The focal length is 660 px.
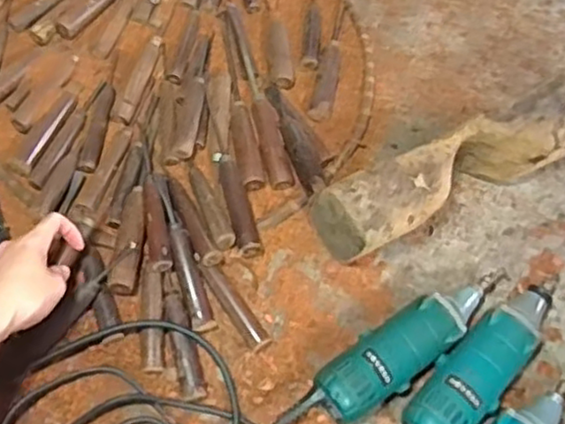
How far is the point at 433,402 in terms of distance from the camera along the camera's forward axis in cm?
64.1

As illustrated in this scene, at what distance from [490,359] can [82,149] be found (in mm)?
476

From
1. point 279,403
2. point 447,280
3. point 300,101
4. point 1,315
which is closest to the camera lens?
point 1,315

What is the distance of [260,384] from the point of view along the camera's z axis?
0.678 m

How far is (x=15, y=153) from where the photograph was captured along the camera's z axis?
74.5 centimetres

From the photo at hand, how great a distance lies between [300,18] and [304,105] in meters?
0.142

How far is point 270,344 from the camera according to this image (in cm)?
69.2

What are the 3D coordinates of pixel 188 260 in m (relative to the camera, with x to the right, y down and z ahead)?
(-0.098, 0.049, 0.693)

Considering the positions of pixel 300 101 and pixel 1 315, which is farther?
pixel 300 101

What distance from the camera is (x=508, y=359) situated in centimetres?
66.3

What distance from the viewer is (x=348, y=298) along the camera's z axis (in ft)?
2.372

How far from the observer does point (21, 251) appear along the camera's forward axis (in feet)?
1.896

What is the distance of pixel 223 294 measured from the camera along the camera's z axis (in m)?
0.702

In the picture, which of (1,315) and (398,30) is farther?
(398,30)

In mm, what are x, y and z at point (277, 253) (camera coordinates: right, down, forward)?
(-8, 44, 735)

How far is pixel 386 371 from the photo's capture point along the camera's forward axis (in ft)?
2.119

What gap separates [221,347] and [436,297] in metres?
0.217

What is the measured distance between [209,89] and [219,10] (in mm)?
142

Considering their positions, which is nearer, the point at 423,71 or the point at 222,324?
the point at 222,324

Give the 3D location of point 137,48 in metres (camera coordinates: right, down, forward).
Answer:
(-0.189, -0.214, 0.833)

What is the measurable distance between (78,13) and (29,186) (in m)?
0.249

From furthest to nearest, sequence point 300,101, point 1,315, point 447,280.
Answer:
point 300,101, point 447,280, point 1,315

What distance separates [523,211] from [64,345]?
521 mm
